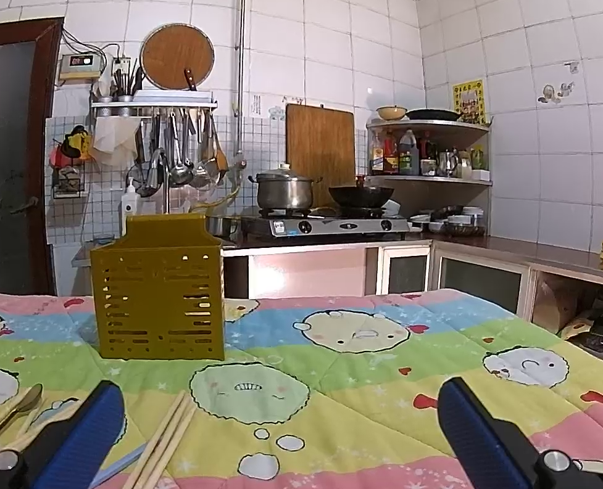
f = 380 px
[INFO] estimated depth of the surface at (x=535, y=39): 159.1 cm
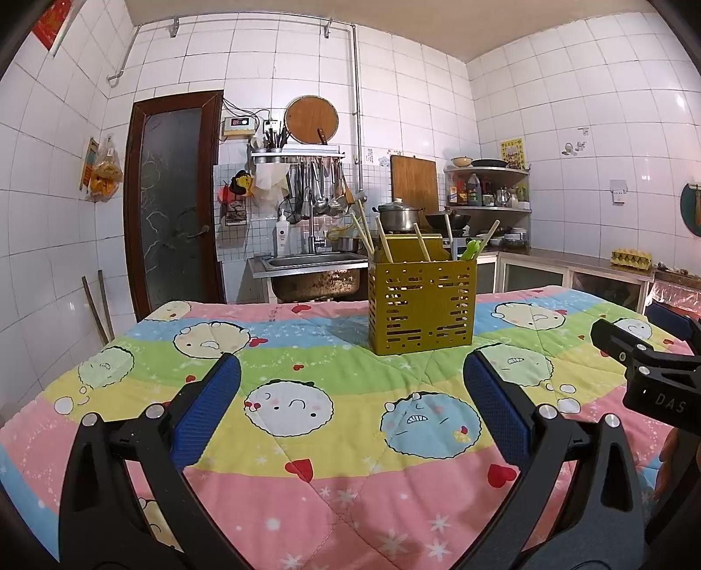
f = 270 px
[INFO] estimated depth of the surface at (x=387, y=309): 35.8 cm
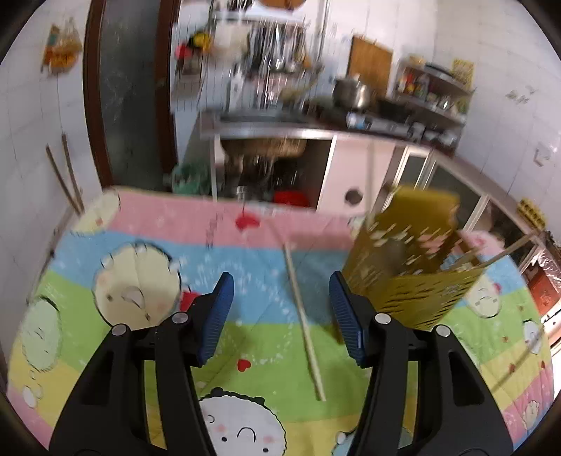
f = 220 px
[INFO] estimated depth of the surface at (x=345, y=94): 104.5 cm
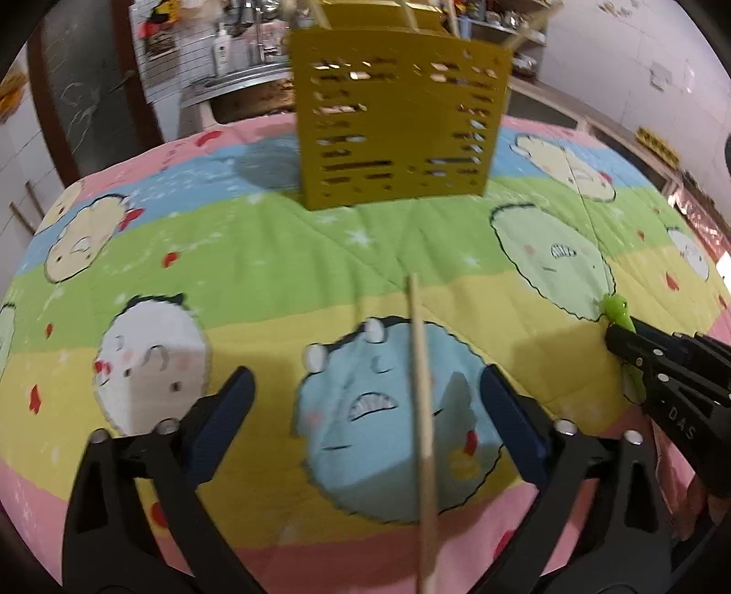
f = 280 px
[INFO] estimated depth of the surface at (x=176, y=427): 6.0 cm
